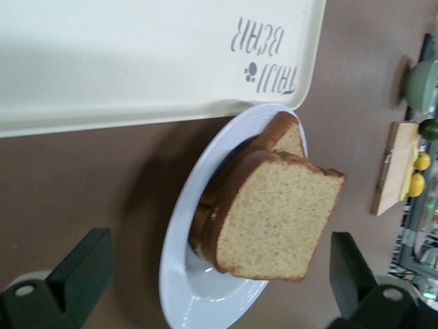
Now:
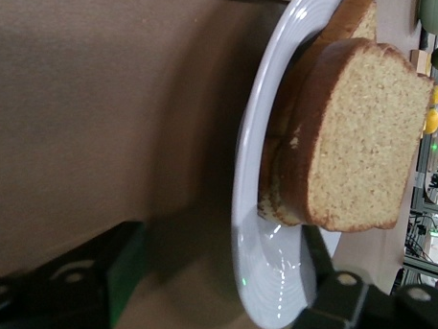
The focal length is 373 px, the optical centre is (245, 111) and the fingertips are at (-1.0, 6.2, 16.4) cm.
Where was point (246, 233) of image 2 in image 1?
[172, 269]
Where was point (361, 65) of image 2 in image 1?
[267, 171]
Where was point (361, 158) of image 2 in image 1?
[266, 230]
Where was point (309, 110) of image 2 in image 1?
[225, 197]
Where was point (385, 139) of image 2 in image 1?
[289, 218]
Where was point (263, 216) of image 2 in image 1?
[199, 258]
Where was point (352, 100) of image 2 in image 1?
[257, 193]
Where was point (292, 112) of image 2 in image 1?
[218, 195]
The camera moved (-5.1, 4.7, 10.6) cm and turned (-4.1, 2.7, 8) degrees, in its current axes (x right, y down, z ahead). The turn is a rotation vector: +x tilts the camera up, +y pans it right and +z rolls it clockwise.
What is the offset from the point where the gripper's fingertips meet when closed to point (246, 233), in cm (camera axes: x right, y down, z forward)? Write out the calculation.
Same point in image 1: (172, 269)
Lens distortion: small
Without the rotation = (172, 269) rotated by (4.1, -2.7, -8) degrees = (176, 249)
Parallax in x = 176 - 246 = -70 px
Pixels from centre = 176 - 245 = -69 px
Depth = (focal length * move right - pixels from centre * move ahead) / parallax = (373 * (-5.1) - (-69) * 10.6) / (-70) = (-1902.3 - (-731.4)) / (-70) = -1170.9 / (-70) = 16.7 cm
Right of the camera = (x - centre x) * depth / focal length = (246 - 245) * 16.7 / 373 = 0.0 cm
Down from the camera = (y - centre y) * depth / focal length = (233 - 111) * 16.7 / 373 = 5.5 cm
From the fingertips = (right, down, depth) - fingertips = (0.0, 5.5, 16.7) - (-1.0, 6.2, 16.4) = (1.0, -0.7, 0.3) cm
Would closing now pinch that exact spot? yes
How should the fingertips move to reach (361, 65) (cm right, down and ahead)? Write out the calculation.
Same point in image 1: (267, 171)
Lens distortion: small
Without the rotation = (267, 171) rotated by (4.1, -2.7, -8) degrees = (256, 141)
Parallax in x = 256 - 361 = -105 px
Pixels from centre = 256 - 245 = 11 px
Depth = (focal length * move right - pixels from centre * move ahead) / parallax = (373 * (-5.1) - 11 * 10.6) / (-105) = (-1902.3 - 116.6) / (-105) = -2018.9 / (-105) = 19.2 cm
Right of the camera = (x - centre x) * depth / focal length = (361 - 245) * 19.2 / 373 = 6.0 cm
Down from the camera = (y - centre y) * depth / focal length = (65 - 111) * 19.2 / 373 = -2.4 cm
From the fingertips = (right, down, depth) - fingertips = (6.0, -2.4, 19.2) - (-1.0, 6.2, 16.4) = (7.0, -8.6, 2.8) cm
Would closing now pinch that exact spot? no
